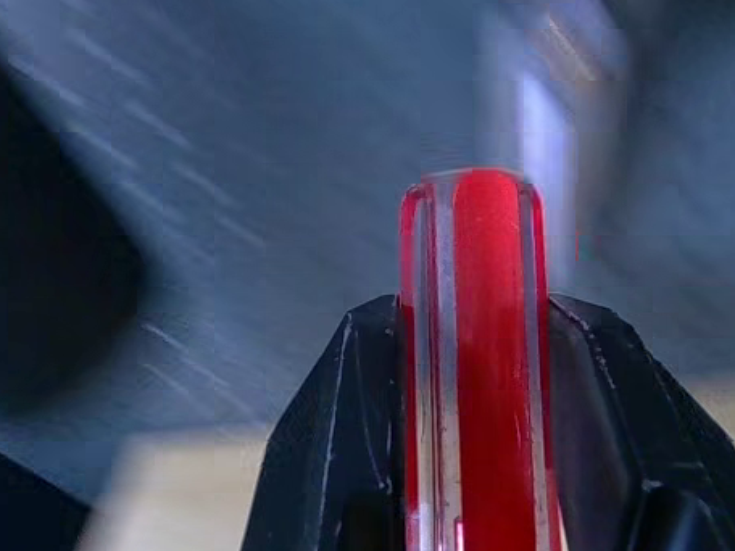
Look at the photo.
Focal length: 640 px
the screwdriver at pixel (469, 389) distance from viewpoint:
92 mm
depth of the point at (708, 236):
204 mm
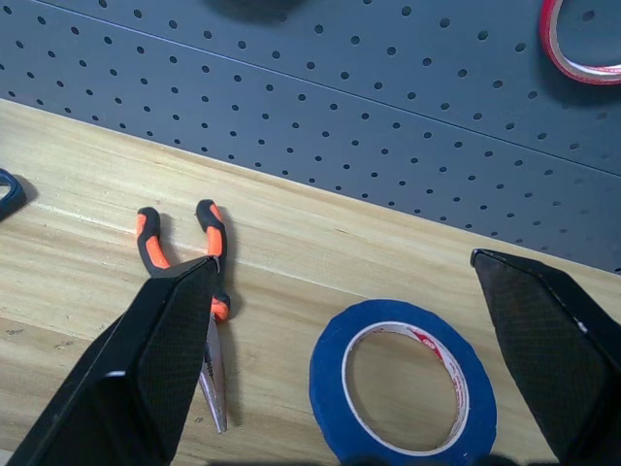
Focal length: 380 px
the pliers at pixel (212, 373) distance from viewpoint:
202 mm
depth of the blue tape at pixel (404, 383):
238 mm
